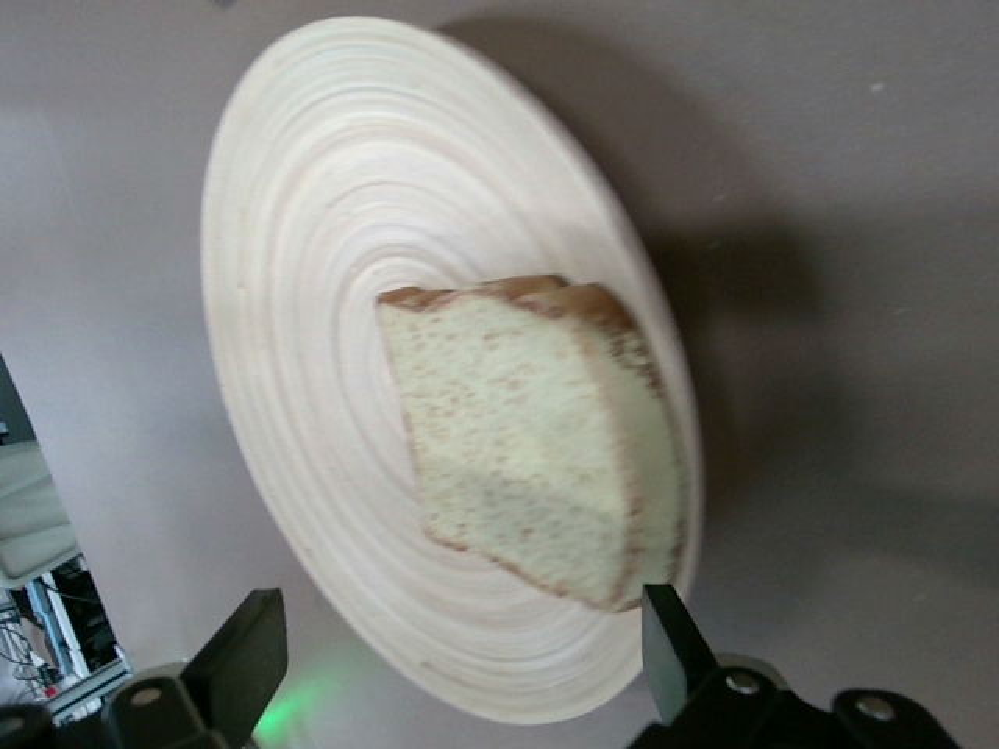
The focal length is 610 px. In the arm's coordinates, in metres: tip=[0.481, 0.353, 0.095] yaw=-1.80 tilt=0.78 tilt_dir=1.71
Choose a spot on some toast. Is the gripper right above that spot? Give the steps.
Toast: at (522, 453)
Going straight down, the gripper lands at: (560, 525)
Error right in the picture ≈ -0.019 m
Error up in the picture ≈ 0.017 m
Picture right, in the arm's axes = (cos(yaw), sin(yaw)) = (cos(-1.80), sin(-1.80)) = (-0.227, -0.974)
Picture up, in the arm's axes = (-sin(yaw), cos(yaw)) = (0.974, -0.227)
Move = error right · picture right + error up · picture up = -0.019 · (-0.227, -0.974) + 0.017 · (0.974, -0.227) = (0.021, 0.015) m
Goal = tip + move = (0.481, 0.353) + (0.021, 0.015) = (0.502, 0.368) m
Length of the move = √(0.021² + 0.015²) = 0.026 m
Lined up (within 0.02 m)? 0.026 ≥ 0.02, so no
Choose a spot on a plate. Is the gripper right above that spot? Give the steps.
Plate: at (345, 205)
Going straight down, the gripper lands at: (560, 525)
Error right in the picture ≈ -0.143 m
Error up in the picture ≈ 0.089 m
Picture right, in the arm's axes = (cos(yaw), sin(yaw)) = (cos(-1.80), sin(-1.80)) = (-0.227, -0.974)
Picture up, in the arm's axes = (-sin(yaw), cos(yaw)) = (0.974, -0.227)
Move = error right · picture right + error up · picture up = -0.143 · (-0.227, -0.974) + 0.089 · (0.974, -0.227) = (0.119, 0.119) m
Goal = tip + move = (0.481, 0.353) + (0.119, 0.119) = (0.600, 0.472) m
Length of the move = √(0.119² + 0.119²) = 0.168 m
Lined up (within 0.02 m)? 0.168 ≥ 0.02, so no
